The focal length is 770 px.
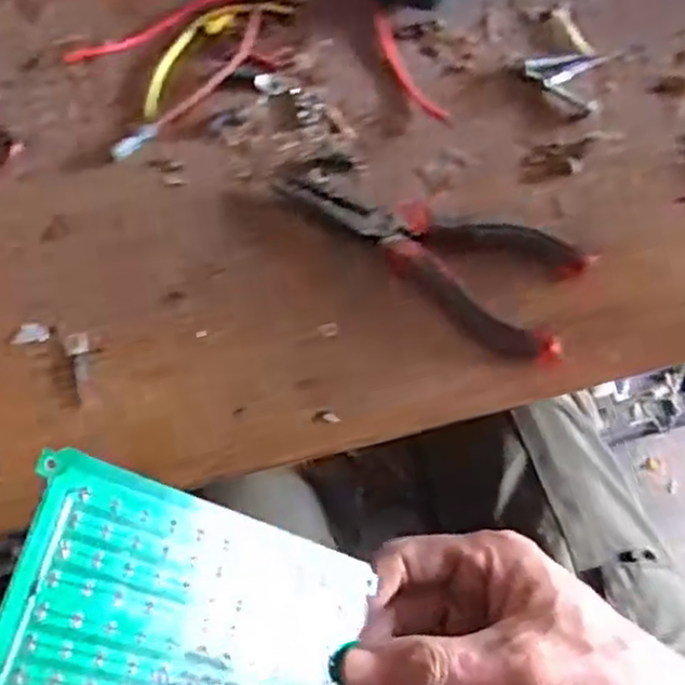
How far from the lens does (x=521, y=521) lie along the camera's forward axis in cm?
46.5

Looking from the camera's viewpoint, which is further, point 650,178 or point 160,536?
point 650,178

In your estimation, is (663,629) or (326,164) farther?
(663,629)

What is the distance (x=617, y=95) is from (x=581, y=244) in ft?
0.289

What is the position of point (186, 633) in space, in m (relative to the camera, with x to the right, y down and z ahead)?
(-0.050, 0.093, 0.242)

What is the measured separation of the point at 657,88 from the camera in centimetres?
39.3

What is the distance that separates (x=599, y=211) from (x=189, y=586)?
0.842 feet

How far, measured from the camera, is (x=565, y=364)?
344 mm

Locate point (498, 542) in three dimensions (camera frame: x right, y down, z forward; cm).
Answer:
(6.3, 8.0, 30.4)

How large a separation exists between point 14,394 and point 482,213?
0.779ft

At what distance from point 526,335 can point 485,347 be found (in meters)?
0.019

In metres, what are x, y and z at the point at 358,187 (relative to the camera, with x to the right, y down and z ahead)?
(0.008, -0.076, 0.380)

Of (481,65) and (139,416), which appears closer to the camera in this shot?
(139,416)

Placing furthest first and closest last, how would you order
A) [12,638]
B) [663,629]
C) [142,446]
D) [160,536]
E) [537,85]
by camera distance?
[663,629]
[537,85]
[142,446]
[160,536]
[12,638]

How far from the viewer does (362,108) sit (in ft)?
1.297

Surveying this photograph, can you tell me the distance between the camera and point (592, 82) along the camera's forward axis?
388 mm

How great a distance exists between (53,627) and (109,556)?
2.5cm

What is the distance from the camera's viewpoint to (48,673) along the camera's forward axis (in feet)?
0.696

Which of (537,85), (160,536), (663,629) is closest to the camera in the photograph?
(160,536)

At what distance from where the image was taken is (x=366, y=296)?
14.13 inches

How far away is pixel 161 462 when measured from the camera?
1.158 ft

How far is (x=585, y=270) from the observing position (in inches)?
14.18

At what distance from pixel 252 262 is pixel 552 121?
0.547 feet
